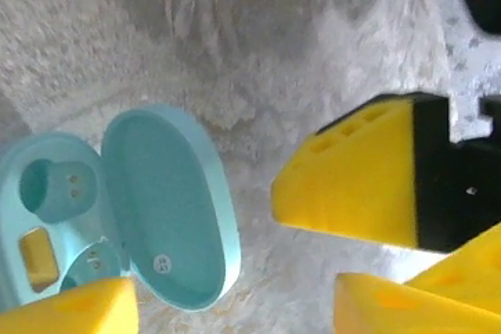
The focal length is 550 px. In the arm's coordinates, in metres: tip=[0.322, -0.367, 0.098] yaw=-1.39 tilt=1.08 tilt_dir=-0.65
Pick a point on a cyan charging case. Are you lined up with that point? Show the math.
Cyan charging case: at (61, 216)
Going straight down, the gripper lands at: (11, 274)
Offset right in the picture ≈ 0.015 m
Offset up in the picture ≈ 0.014 m
Picture right, in the arm's axes = (cos(yaw), sin(yaw)) = (cos(-1.39), sin(-1.39)) = (0.180, -0.984)
Picture up, in the arm's axes = (-sin(yaw), cos(yaw)) = (0.984, 0.180)
Move = offset right × picture right + offset up × picture up = 0.015 × (0.180, -0.984) + 0.014 × (0.984, 0.180) = (0.016, -0.012) m
New position = tip + move = (0.322, -0.367) + (0.016, -0.012) = (0.338, -0.379) m
Length of the move = √(0.016² + (-0.012)²) = 0.02000 m
Lined up (within 0.02 m)? 0.02000 ≥ 0.02, so no
